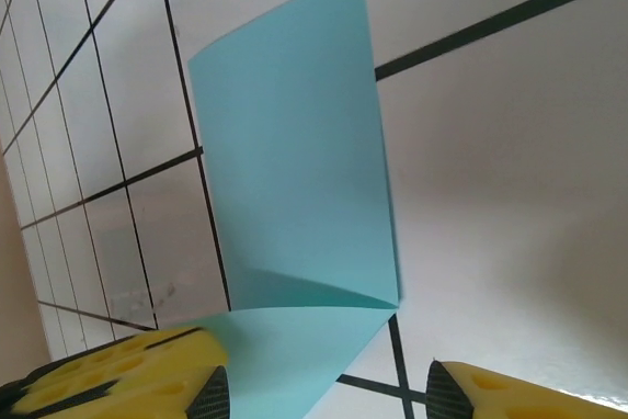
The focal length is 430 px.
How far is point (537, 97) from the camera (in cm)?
9.6
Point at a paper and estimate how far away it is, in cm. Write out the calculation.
Pixel: (286, 89)
Edges: (273, 10), (308, 409)
Apparent span = sqrt((308 - 273)^2 + (409 - 10)^2) = 401 px
True span: about 15.5 cm
Depth = focal length * true span / apparent span = 430 * 15.5 / 401 = 16.6 cm
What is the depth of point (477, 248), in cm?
11.4
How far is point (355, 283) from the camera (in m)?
0.148
